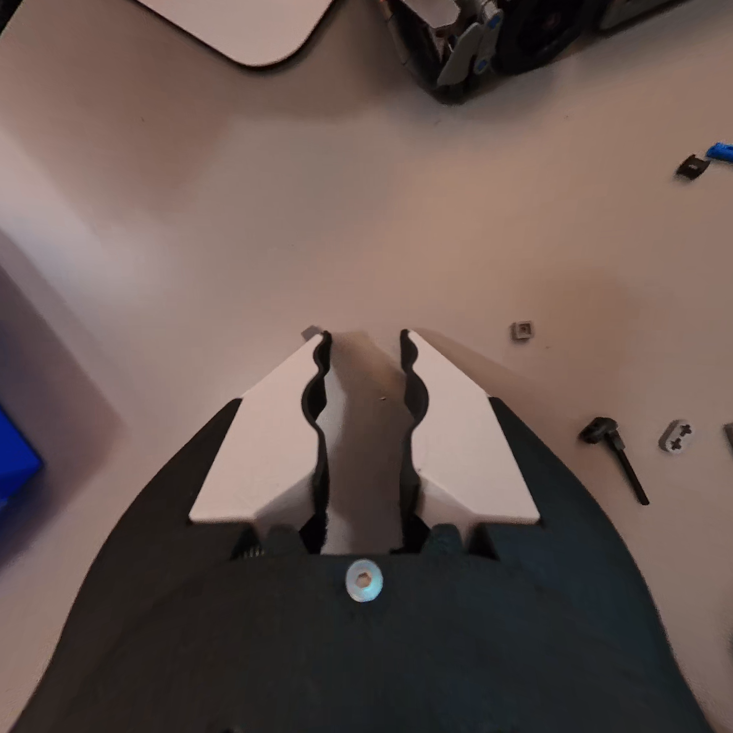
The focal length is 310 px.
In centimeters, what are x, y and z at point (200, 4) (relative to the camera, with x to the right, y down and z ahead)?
(-9.2, -20.1, 17.1)

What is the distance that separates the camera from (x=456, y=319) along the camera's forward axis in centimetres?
15.2

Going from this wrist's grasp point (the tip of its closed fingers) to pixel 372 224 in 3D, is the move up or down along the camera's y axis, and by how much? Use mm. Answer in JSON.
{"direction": "up", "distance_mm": 58}

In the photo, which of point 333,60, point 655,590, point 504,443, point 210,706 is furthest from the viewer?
point 333,60

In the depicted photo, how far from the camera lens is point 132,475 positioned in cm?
16.7

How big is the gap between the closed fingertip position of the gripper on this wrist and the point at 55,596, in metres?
0.222

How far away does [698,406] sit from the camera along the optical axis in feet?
0.450

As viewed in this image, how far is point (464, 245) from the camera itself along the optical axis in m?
0.153

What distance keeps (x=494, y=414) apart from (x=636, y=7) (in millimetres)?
201

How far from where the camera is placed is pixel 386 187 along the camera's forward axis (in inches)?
6.24

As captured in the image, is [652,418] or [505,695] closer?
[505,695]

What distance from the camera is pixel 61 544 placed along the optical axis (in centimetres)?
16.9

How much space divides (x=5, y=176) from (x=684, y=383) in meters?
0.383

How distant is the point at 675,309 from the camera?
0.140m

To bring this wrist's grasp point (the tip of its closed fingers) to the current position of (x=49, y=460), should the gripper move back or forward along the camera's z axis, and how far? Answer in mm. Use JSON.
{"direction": "forward", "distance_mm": 21}

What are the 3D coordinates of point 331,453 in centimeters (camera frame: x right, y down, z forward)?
(-1.7, 4.4, 15.5)

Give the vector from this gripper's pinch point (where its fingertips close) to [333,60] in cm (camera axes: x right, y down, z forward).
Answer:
(-1.8, -14.8, 1.3)

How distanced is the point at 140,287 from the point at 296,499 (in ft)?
0.553

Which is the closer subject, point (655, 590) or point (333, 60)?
point (655, 590)

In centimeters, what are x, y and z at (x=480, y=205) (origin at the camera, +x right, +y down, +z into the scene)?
(5.7, -8.0, 15.3)

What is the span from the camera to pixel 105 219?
0.176 meters

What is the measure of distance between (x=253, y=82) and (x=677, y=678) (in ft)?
0.848

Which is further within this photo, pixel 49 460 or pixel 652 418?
pixel 49 460

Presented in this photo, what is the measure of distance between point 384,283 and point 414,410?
7.7cm

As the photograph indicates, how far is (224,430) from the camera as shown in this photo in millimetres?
82

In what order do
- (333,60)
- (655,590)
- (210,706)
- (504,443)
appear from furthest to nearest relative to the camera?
(333,60) > (655,590) > (504,443) > (210,706)

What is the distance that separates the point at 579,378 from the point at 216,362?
181 mm
